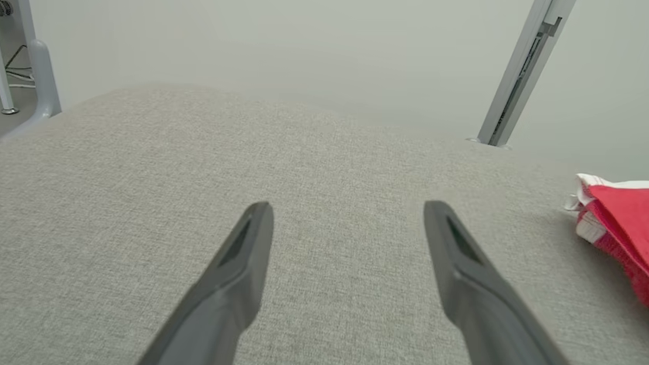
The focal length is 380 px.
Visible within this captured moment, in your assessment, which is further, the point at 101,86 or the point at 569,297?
the point at 101,86

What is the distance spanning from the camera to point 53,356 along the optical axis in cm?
17.8

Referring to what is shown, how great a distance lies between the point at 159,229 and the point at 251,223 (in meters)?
0.175

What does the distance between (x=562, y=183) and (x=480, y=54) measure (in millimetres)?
423

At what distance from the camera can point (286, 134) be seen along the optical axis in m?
0.386

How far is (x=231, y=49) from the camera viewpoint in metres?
0.802

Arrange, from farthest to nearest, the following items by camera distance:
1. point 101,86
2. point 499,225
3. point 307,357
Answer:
point 101,86, point 499,225, point 307,357

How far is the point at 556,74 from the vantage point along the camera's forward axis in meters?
0.708

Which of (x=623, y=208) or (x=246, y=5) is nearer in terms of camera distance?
(x=623, y=208)

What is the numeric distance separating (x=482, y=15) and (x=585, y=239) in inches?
21.04

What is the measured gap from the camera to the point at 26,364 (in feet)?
0.571

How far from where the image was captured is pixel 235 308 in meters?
0.079

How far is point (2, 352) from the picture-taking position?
0.581 feet

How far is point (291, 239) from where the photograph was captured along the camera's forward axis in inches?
9.99

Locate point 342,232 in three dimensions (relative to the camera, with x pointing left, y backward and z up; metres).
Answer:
(-0.013, -0.265, -0.035)

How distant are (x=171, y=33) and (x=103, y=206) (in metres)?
0.657

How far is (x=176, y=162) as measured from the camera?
315mm

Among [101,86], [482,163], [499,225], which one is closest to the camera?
[499,225]

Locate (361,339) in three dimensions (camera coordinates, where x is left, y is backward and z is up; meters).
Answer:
(-0.020, -0.199, -0.083)

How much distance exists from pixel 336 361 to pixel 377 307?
0.135 feet

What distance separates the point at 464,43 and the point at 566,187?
0.437 meters

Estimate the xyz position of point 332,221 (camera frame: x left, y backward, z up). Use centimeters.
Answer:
(-0.6, -27.4, -2.8)

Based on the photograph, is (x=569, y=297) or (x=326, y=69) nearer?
(x=569, y=297)
